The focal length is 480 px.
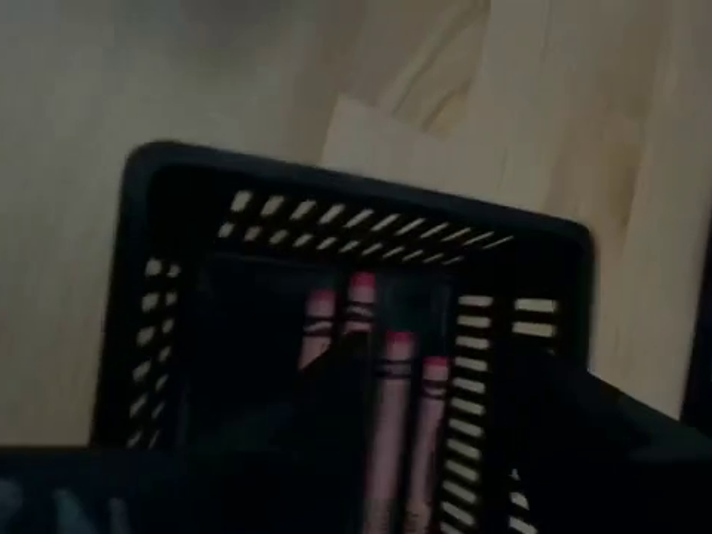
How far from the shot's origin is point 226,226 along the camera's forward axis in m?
0.12

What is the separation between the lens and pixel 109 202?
0.13 metres

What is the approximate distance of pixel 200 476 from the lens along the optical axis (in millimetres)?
35

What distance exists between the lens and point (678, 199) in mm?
213

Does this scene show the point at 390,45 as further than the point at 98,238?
Yes

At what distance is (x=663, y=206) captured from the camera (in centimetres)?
20.9

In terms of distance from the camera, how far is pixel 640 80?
0.675ft

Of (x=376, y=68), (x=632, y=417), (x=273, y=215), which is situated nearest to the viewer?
(x=632, y=417)

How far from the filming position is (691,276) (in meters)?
0.22

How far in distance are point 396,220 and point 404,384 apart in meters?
0.06

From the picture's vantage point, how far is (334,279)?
0.489ft

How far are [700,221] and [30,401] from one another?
271 mm

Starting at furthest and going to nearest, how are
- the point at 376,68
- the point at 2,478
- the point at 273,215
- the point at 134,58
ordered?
the point at 376,68
the point at 134,58
the point at 273,215
the point at 2,478

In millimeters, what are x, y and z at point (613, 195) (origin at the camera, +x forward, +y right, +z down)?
(198, 111, -31)

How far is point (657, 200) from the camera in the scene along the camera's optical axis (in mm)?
208

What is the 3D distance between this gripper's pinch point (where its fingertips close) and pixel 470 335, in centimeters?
5.0

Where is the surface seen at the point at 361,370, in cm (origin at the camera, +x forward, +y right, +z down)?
(8.8, 0.1, 1.9)

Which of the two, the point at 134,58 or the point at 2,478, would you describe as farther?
the point at 134,58

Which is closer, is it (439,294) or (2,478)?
(2,478)

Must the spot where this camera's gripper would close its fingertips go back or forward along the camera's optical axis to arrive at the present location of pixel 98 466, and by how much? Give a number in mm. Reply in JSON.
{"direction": "back", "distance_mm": 73}

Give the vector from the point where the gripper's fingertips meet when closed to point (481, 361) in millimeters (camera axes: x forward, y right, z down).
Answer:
(45, 23, 11)

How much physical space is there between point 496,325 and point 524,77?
4.01 inches

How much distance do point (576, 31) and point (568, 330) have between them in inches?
5.44

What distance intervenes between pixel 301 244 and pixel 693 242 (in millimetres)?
194

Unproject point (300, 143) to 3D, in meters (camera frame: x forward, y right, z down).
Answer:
(0.152, -0.017, -0.039)

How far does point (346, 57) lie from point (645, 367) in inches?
7.09

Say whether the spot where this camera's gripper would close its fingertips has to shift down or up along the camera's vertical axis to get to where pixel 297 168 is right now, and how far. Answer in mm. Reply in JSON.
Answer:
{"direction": "up", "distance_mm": 39}
